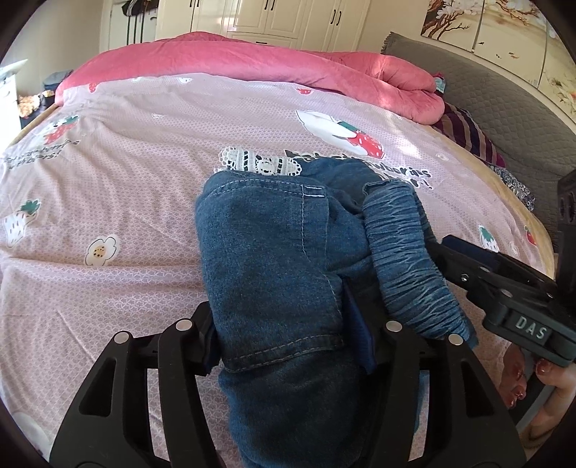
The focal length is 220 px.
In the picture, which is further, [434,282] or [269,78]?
[269,78]

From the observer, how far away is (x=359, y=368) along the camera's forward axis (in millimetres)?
72

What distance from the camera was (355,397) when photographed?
6.5 centimetres

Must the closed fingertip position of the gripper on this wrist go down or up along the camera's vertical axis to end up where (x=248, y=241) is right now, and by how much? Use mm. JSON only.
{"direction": "up", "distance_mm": 30}

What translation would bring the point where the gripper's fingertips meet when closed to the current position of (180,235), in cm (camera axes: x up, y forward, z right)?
(3.0, 2.5, -8.1)

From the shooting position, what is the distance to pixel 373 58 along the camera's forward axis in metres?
0.739

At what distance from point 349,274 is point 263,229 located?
0.152ft

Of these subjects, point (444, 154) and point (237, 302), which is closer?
point (237, 302)

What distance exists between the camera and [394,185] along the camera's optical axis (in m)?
0.119

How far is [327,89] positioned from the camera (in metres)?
0.547

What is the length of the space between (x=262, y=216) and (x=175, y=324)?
0.063 metres

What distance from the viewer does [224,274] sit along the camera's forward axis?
8.6 centimetres

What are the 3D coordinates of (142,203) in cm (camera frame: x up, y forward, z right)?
(2.4, 16.7, -12.9)

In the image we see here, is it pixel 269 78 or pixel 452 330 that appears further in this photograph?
pixel 269 78

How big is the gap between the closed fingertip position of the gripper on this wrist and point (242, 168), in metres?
0.095

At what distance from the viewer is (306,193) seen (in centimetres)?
12.0

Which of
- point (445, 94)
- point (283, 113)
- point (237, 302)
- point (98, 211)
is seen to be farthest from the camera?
point (445, 94)

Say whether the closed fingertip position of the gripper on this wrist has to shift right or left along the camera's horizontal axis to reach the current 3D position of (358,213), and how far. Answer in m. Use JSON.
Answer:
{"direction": "right", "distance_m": 0.041}

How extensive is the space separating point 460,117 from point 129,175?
1314mm

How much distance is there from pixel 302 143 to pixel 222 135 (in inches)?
4.24

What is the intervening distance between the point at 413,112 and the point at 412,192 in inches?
34.01

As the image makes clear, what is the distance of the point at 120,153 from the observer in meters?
0.201

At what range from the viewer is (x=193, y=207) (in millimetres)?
176

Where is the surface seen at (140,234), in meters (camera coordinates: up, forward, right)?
(-0.003, 0.148, -0.116)

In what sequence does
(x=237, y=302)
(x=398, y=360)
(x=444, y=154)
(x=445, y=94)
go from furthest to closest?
(x=445, y=94) > (x=444, y=154) > (x=237, y=302) > (x=398, y=360)

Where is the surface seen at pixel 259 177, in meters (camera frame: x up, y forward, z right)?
(0.031, 0.126, -0.016)

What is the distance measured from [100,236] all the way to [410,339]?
0.214 m
